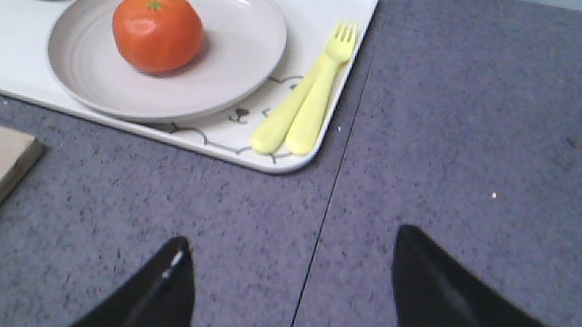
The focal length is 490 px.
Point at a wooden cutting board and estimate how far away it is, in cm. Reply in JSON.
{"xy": [2, 153], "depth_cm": 35.3}
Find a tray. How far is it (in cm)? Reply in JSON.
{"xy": [11, 22], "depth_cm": 48.0}
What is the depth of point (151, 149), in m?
0.377
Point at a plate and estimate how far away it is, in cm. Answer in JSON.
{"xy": [245, 32], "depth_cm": 47.0}
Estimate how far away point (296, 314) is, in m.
0.293
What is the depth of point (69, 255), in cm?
31.7
